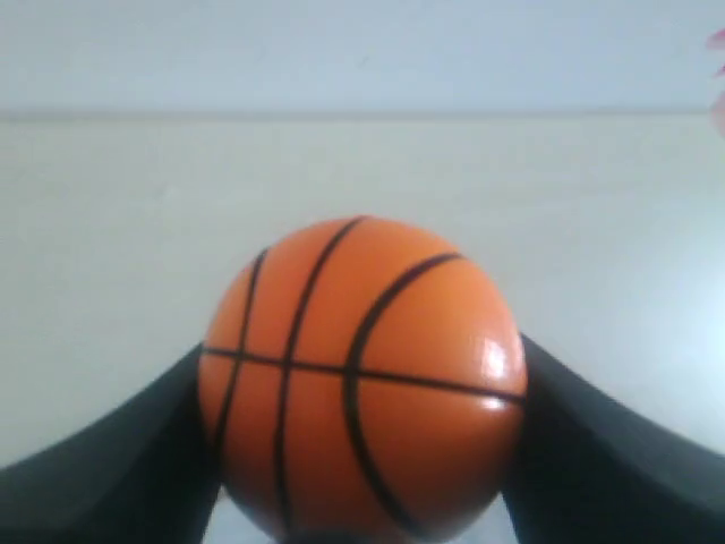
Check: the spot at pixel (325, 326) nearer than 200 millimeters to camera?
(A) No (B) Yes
(B)
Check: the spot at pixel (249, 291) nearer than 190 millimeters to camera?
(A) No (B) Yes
(B)
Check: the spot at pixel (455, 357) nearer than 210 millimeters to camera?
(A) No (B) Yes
(B)
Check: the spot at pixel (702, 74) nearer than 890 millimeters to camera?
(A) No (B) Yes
(B)
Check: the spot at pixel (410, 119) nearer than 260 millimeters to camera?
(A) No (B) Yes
(A)
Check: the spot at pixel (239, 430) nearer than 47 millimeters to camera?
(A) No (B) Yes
(A)
